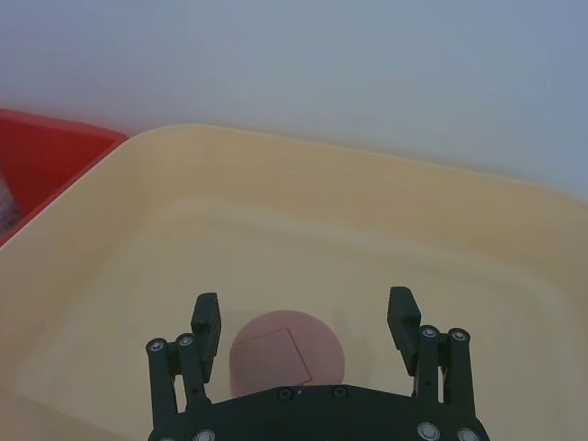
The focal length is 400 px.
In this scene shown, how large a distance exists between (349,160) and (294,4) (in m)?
0.111

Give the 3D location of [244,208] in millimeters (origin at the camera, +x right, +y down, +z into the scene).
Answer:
(-43, -10, 345)

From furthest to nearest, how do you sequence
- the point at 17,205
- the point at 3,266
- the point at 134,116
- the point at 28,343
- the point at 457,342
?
the point at 134,116
the point at 17,205
the point at 28,343
the point at 3,266
the point at 457,342

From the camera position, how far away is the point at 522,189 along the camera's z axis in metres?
0.274

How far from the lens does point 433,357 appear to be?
139mm

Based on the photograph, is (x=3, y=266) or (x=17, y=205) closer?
(x=3, y=266)

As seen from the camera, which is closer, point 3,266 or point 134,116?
point 3,266

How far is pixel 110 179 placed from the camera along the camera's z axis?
280 mm

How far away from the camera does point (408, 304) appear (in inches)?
6.32

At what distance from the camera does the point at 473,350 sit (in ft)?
0.868

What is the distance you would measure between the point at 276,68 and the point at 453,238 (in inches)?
7.29

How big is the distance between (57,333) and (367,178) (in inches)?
9.28

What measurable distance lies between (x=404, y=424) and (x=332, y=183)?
0.223 metres

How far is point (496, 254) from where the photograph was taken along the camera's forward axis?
1.001 ft

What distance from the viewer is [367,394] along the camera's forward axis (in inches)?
4.43

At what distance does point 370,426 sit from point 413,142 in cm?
23.6

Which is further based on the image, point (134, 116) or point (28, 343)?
point (134, 116)

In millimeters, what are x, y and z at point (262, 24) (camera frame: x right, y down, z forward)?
(-22, -135, 276)

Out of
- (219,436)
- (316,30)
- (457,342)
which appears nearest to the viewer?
(219,436)

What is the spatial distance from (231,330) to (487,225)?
0.199 meters

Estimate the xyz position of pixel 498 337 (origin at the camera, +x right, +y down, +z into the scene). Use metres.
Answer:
(0.140, 0.080, 0.272)

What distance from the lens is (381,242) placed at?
12.78 inches

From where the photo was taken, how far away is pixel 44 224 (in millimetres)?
232
